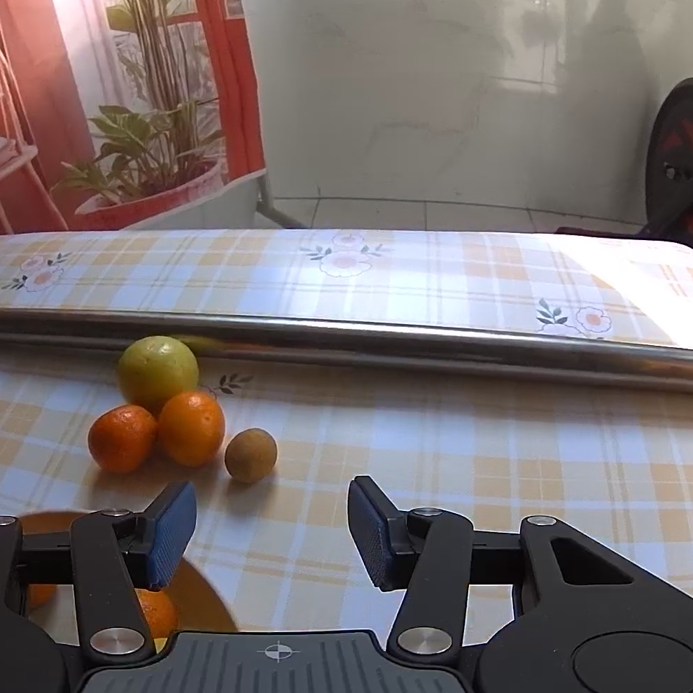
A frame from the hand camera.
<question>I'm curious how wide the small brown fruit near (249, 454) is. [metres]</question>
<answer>I'd say 0.028 metres.</answer>
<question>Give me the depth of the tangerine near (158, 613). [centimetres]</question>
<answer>About 18.7 centimetres from the camera.</answer>
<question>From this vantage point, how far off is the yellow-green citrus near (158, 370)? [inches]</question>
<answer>Depth: 11.0 inches.</answer>
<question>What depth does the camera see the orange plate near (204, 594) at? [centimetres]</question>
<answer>It's about 19.8 centimetres away.</answer>
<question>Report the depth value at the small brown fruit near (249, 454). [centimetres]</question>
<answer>Roughly 25.2 centimetres.</answer>
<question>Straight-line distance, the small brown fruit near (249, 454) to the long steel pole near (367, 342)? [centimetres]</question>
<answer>I'd say 9.2 centimetres.</answer>
